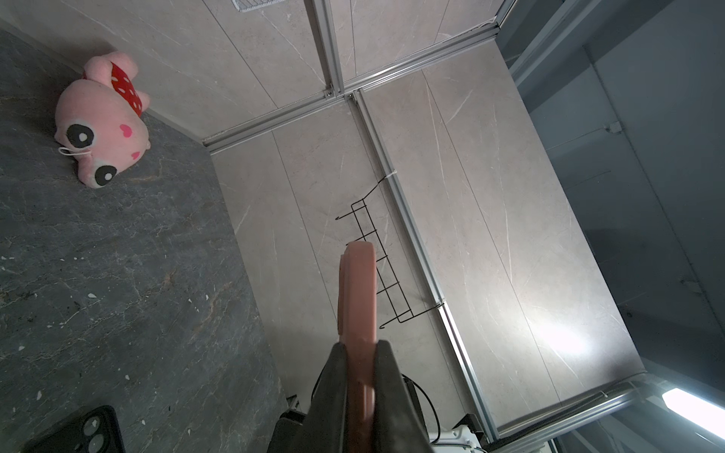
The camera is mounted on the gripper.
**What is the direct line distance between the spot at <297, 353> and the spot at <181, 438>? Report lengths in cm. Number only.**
38.8

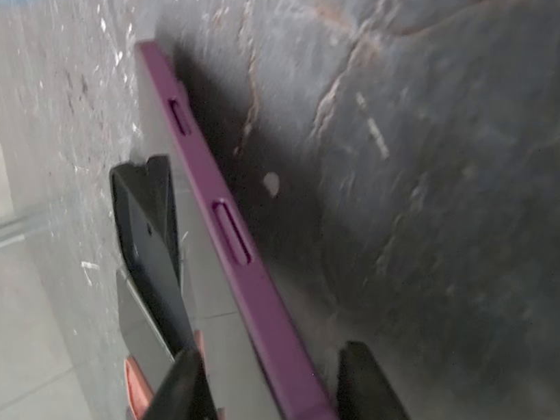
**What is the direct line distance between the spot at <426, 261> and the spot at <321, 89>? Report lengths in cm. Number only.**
4.2

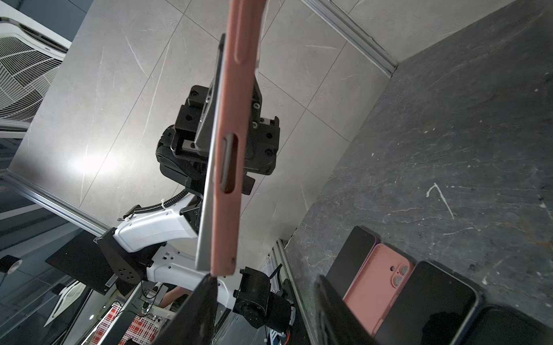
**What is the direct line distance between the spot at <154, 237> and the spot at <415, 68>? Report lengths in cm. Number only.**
75.2

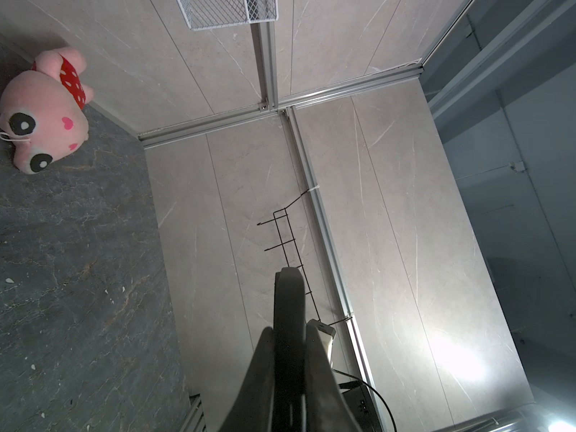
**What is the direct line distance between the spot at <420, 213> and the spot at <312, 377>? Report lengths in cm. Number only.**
81.7

